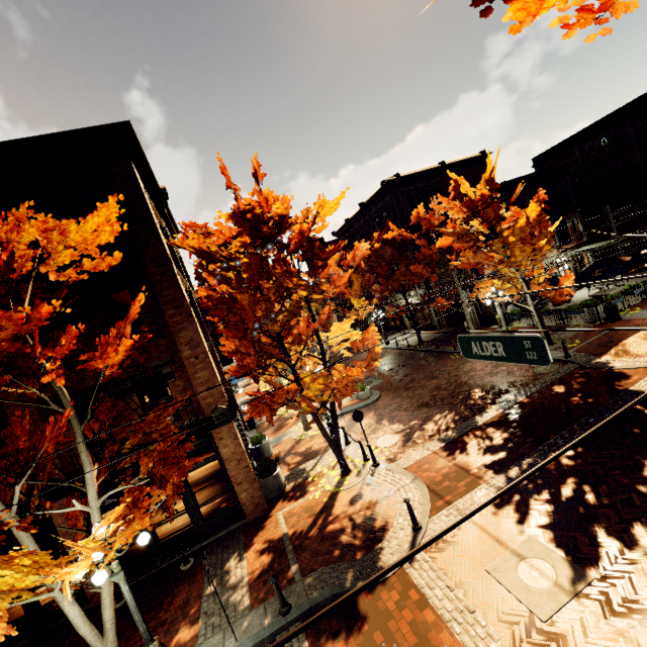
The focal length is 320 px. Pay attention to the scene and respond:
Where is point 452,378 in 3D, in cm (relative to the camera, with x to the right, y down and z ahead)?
(709, 303, 1780)

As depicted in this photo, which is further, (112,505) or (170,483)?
(112,505)

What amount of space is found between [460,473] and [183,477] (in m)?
7.97

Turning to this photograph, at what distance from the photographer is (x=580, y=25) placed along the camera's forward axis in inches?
106

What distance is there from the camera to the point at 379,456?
41.7 feet

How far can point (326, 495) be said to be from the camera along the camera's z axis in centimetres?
1123

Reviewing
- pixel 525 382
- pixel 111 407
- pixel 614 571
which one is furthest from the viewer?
pixel 525 382

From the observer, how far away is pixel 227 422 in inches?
442

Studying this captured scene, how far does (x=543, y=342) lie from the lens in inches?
173

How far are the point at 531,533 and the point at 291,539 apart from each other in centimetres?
639

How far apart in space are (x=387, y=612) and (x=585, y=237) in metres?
30.1

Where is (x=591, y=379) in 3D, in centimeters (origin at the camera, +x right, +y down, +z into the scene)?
(1039, 217, 1252)

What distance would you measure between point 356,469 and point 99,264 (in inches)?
412

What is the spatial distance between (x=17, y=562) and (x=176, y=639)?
14.4 feet

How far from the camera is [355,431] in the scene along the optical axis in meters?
15.8

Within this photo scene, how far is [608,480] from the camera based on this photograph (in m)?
7.86

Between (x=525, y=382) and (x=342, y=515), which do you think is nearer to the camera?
(x=342, y=515)

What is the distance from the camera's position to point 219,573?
9375mm

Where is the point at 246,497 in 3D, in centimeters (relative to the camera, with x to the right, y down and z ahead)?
(-272, 613, 1137)

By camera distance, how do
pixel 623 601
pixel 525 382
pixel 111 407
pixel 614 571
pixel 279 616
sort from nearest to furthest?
pixel 623 601 → pixel 614 571 → pixel 279 616 → pixel 111 407 → pixel 525 382

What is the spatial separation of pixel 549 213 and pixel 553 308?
9702mm

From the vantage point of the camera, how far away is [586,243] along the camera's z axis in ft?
83.7
